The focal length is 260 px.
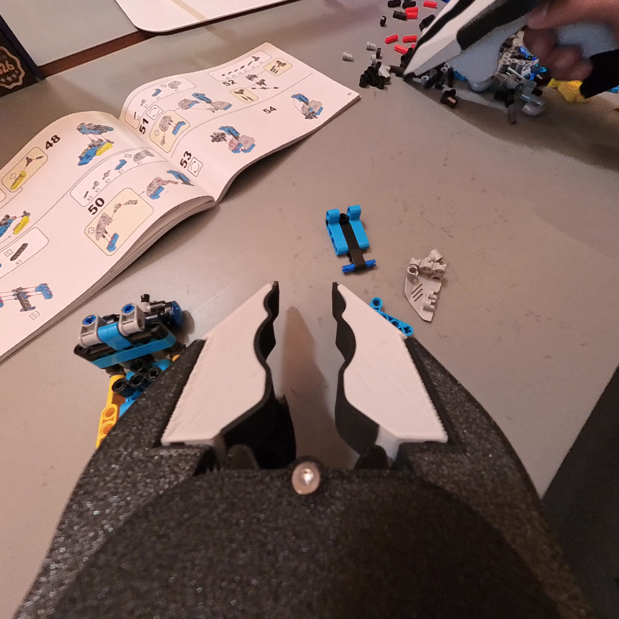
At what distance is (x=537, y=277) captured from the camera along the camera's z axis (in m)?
0.189

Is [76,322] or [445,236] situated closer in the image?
[76,322]

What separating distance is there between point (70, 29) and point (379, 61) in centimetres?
32.7

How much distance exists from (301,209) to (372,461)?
0.605 feet

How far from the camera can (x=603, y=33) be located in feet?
0.629

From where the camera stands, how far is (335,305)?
0.131 meters

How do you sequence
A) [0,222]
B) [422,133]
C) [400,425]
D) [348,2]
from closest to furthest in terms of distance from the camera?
[400,425]
[0,222]
[422,133]
[348,2]

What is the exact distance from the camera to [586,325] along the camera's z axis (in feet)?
0.578

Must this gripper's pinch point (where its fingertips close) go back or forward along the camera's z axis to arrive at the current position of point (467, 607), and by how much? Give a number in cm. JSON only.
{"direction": "back", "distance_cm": 11.5}

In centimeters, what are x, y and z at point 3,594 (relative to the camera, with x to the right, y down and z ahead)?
(-13.7, 12.7, 11.6)

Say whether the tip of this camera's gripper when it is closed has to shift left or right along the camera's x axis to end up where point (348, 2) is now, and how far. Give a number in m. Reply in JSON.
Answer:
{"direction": "right", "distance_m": 0.047}

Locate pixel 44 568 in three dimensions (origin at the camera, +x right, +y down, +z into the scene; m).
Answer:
(-0.046, 0.044, 0.045)

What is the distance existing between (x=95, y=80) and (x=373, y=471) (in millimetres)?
383

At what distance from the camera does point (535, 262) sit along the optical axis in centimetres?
19.3

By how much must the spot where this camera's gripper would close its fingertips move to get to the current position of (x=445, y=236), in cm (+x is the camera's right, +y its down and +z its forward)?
(10.4, -4.1, 4.6)

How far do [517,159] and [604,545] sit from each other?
0.272 metres

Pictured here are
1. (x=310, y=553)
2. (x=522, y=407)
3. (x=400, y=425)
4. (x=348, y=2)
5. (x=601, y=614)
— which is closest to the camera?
(x=310, y=553)

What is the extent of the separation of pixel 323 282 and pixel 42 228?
0.195 m

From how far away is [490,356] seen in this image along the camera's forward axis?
6.54 inches

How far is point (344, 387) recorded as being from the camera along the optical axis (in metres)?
0.075

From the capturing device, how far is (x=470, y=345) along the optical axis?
168 millimetres

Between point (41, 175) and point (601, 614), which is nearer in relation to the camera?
point (601, 614)

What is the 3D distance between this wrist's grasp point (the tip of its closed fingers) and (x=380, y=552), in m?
0.123

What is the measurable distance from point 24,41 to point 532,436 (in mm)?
550

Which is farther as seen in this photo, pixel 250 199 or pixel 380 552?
pixel 250 199

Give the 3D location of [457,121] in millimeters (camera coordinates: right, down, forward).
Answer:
(141, -180, 248)

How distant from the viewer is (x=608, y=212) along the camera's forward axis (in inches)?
8.41
